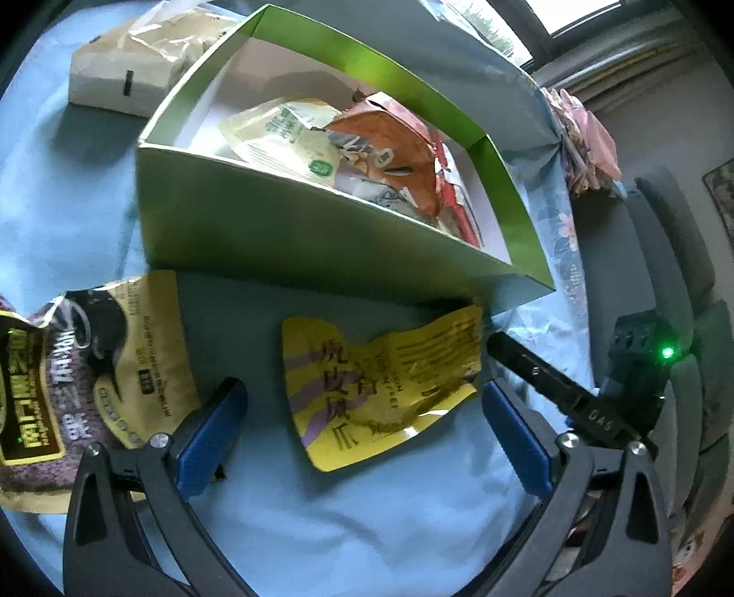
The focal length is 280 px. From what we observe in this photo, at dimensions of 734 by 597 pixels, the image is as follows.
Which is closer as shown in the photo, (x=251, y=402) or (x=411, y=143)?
(x=251, y=402)

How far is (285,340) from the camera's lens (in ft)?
0.398

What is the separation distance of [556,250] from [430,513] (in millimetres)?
669

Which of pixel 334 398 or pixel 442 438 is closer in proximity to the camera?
pixel 334 398

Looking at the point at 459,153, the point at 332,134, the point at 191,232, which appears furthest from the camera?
the point at 459,153

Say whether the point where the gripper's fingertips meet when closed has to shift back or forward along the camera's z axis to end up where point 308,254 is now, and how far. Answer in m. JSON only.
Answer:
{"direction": "back", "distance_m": 0.021}

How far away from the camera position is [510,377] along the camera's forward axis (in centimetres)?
23.4

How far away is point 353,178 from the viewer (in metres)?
0.176

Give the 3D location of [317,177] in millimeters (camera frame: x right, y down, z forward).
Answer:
(-29, -71, 151)

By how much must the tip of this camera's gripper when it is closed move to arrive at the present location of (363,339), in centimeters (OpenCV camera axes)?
(-0.3, -1.3, 2.4)

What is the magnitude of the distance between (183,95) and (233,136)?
78mm

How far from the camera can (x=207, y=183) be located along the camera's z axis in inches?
2.50

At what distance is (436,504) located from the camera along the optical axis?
13.8 cm

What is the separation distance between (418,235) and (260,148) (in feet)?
0.375

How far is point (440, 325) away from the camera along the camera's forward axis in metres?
0.173

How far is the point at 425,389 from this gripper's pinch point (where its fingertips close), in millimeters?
36

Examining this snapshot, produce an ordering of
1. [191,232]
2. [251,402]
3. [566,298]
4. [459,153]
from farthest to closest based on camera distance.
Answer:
[566,298] > [459,153] > [251,402] > [191,232]

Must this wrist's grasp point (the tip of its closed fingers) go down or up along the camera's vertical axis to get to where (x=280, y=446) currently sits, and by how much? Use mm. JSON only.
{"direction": "down", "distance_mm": 29}

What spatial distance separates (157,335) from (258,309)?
5.0 centimetres

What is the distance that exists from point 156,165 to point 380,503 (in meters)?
0.169

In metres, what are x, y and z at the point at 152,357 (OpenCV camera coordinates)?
(-0.084, 0.022, 0.084)

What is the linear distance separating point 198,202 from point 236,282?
5.7 centimetres

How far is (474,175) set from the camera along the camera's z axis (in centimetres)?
27.6

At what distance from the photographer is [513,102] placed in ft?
1.467

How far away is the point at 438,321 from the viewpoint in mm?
174

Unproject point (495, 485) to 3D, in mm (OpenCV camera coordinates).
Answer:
(99, 144, 168)

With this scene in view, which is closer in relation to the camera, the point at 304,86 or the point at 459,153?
the point at 304,86
